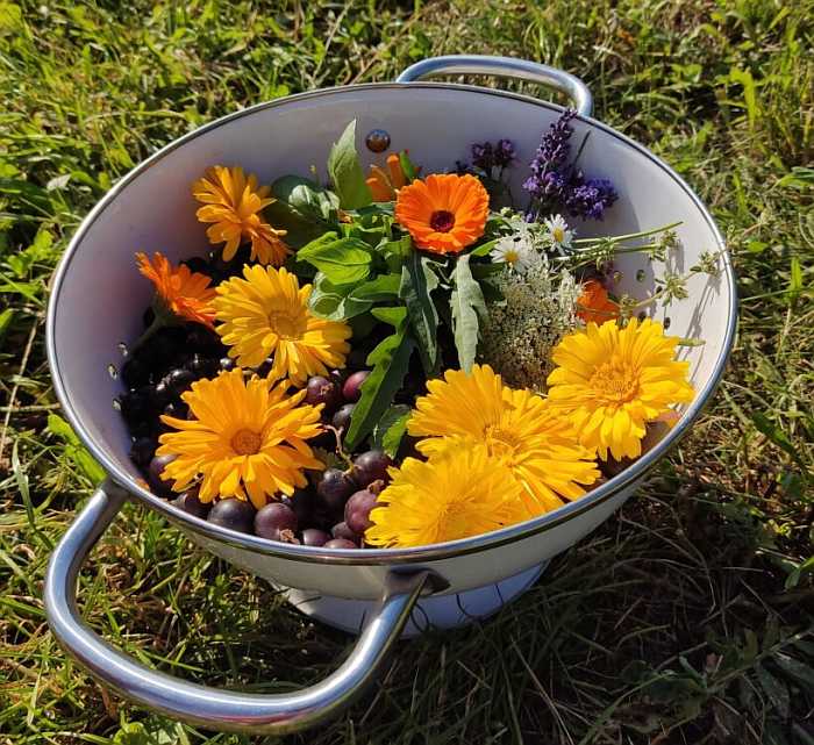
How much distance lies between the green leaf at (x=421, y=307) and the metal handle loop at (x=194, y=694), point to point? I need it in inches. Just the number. 7.1
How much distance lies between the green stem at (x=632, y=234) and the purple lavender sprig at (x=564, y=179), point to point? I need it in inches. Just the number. 1.5
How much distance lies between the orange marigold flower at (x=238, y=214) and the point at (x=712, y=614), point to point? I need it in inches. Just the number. 10.6
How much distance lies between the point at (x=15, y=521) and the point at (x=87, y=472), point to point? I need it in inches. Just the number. 1.7
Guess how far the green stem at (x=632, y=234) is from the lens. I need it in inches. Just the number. 22.5
